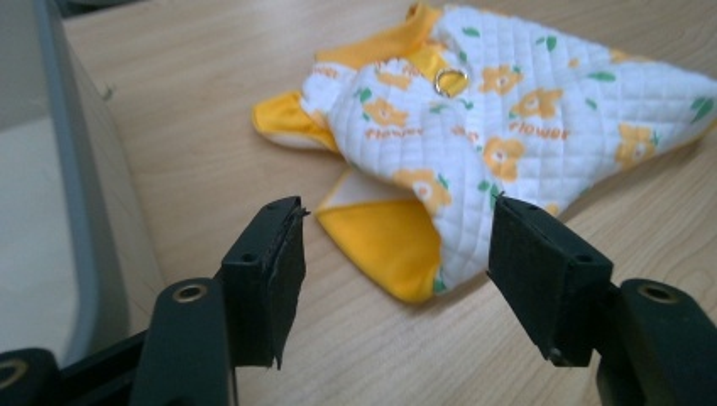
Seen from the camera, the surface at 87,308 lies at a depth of 8.4 cm.
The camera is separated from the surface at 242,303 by 7.1 cm.
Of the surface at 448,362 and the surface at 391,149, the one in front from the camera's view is the surface at 448,362.
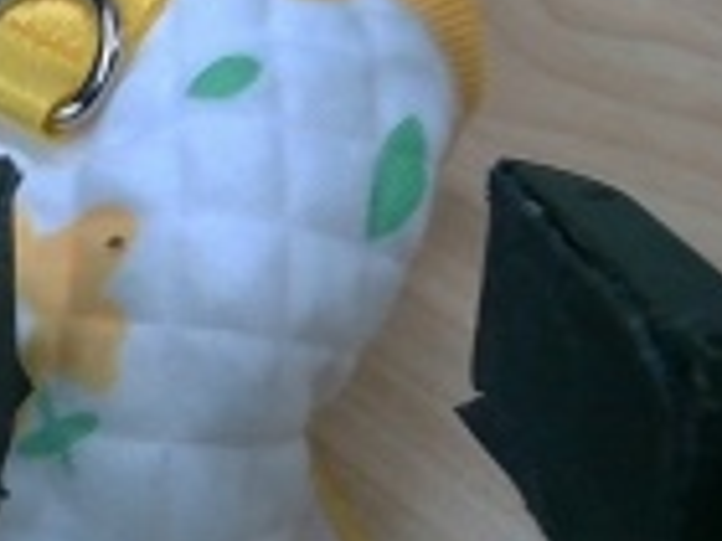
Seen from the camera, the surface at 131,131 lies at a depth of 11.6 cm.
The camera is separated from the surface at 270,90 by 11.8 cm.
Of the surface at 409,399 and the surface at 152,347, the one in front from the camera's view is the surface at 152,347.
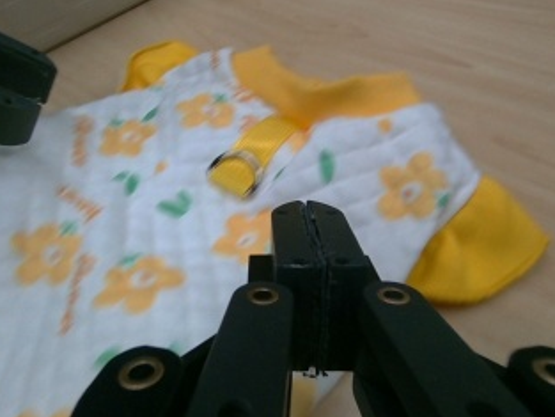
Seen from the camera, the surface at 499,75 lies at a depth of 22.2 cm.
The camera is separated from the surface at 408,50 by 24.7 cm.
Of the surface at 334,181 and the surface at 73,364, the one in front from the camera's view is the surface at 73,364.
